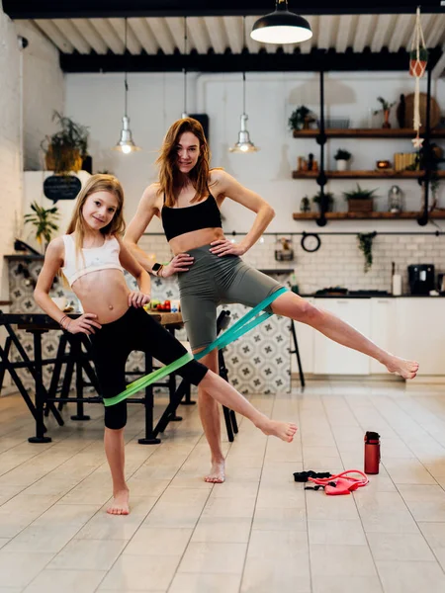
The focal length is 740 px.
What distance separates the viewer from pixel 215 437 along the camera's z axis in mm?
3695

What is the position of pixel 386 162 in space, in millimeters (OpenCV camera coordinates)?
(2001, -1638, 9062)

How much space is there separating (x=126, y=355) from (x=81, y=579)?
99cm

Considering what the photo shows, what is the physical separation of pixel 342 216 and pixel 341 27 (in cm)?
219

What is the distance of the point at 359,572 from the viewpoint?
2389 mm

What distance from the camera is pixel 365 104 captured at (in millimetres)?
9352

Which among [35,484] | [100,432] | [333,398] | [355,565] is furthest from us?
[333,398]

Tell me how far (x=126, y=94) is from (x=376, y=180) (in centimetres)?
337

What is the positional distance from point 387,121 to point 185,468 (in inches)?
251

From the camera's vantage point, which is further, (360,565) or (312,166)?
(312,166)

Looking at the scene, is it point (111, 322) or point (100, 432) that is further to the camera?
point (100, 432)

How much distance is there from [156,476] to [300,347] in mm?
4737

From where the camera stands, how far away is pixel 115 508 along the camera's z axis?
310cm

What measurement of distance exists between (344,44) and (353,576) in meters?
7.83

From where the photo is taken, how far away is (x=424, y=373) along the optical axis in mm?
8117

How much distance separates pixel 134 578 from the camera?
7.69 ft

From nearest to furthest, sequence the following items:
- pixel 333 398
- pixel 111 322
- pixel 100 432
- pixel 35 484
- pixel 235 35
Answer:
1. pixel 111 322
2. pixel 35 484
3. pixel 100 432
4. pixel 333 398
5. pixel 235 35

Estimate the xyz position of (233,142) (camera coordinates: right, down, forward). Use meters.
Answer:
(0.15, -1.96, 9.46)

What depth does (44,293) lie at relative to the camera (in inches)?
123

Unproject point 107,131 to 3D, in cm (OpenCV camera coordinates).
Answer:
(-148, -212, 955)

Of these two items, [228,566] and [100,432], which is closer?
[228,566]

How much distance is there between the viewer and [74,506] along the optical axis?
3.22m

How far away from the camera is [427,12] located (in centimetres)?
710
